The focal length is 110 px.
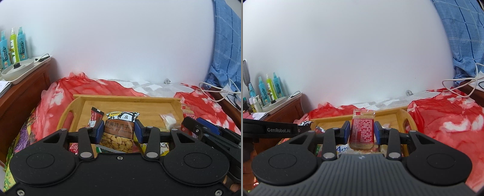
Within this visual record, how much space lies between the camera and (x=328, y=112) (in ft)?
1.763

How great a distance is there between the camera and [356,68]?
1.933 ft

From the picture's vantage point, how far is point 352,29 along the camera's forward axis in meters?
0.521

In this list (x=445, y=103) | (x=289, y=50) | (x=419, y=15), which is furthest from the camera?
(x=289, y=50)

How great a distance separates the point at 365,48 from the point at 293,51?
0.474m

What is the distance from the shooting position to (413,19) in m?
0.451

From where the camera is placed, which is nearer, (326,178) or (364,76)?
(326,178)

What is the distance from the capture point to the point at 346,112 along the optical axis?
0.500m

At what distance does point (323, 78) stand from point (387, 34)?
0.436m

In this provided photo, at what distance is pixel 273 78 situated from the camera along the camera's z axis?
60.8 cm

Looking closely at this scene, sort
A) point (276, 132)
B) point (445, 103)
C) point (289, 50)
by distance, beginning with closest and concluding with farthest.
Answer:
point (276, 132)
point (445, 103)
point (289, 50)

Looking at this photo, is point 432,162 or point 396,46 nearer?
point 432,162

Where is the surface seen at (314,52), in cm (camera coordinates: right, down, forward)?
(-28.0, -25.6, 59.0)

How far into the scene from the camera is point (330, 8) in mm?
485

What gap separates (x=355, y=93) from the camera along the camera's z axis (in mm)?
636

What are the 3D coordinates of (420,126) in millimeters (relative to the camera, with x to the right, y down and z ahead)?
(157, 82, 268)

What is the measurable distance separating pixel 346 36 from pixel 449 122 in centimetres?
59.3

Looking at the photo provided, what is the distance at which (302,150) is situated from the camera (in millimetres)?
56

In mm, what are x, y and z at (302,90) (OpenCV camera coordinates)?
(-406, -43, 685)

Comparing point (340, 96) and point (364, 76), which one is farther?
point (340, 96)

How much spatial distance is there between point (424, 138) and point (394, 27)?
1.900 ft

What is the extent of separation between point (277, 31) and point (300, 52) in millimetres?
330

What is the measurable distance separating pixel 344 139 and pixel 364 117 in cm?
5.3
